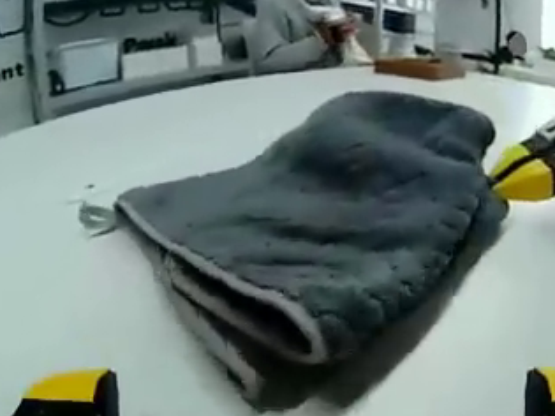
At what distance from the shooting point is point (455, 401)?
0.13 metres

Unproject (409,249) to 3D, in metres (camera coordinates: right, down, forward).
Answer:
(0.068, 0.021, 0.184)

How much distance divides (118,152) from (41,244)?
240mm

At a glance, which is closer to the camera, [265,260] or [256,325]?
[256,325]

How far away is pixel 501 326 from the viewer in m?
0.16

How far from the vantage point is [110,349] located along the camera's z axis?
0.537 feet

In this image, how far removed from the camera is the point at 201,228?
22.6 centimetres

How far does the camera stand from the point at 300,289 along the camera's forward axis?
5.63 inches

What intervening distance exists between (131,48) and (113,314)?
8.853 ft

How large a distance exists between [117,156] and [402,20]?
482.0 cm

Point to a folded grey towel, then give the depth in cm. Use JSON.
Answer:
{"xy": [312, 212], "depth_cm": 22.4}

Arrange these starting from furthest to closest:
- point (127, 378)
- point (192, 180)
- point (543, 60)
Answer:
1. point (543, 60)
2. point (192, 180)
3. point (127, 378)

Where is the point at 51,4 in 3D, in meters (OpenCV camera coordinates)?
(-1.348, -1.164, 1.643)

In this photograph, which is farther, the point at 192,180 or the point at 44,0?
the point at 44,0

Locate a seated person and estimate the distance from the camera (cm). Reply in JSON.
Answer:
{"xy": [298, 18], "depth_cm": 150.8}

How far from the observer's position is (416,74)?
1180 mm

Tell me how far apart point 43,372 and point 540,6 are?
250.56 inches

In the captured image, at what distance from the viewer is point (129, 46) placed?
7.794 ft

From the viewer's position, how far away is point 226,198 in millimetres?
265
